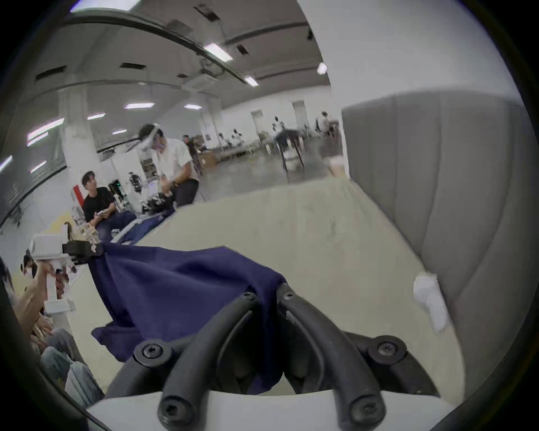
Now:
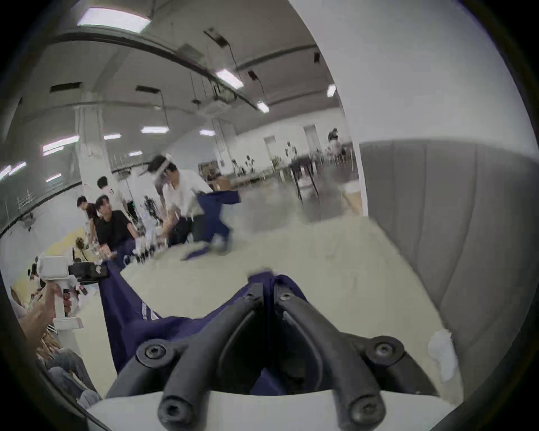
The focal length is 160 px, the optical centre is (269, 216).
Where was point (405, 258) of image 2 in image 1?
[383, 212]
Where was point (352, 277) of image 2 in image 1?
[331, 226]
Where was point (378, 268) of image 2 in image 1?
[356, 219]
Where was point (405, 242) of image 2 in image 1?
[383, 196]
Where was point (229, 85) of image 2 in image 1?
[217, 59]
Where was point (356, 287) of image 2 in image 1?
[335, 234]
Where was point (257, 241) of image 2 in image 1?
[241, 200]
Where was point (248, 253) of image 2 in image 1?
[232, 210]
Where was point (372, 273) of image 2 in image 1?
[351, 223]
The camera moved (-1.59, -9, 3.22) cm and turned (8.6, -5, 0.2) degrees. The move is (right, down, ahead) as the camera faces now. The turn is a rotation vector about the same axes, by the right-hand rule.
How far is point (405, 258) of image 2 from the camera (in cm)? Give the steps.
In image 1: (383, 212)
Lens distortion: too large to triangulate
Estimated depth ≈ 40.1 cm
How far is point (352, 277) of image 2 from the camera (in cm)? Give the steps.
In image 1: (331, 226)
Lens distortion: too large to triangulate
Estimated depth ≈ 44.1 cm
